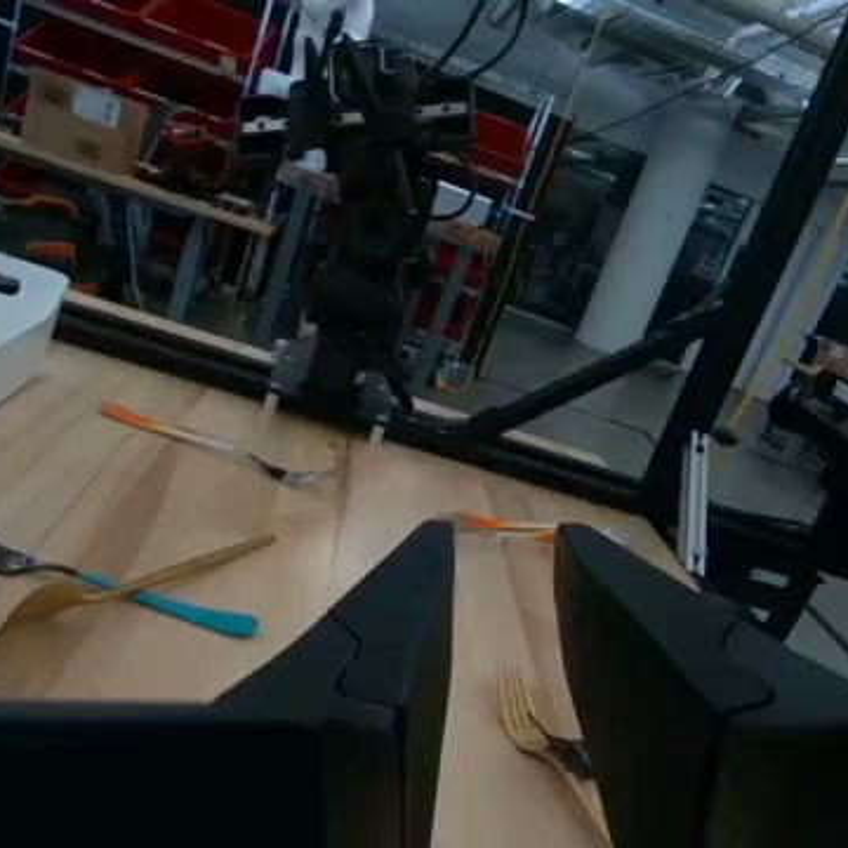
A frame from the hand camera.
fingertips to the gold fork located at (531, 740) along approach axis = 224 mm
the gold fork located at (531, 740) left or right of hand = right
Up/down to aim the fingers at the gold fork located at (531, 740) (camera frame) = down
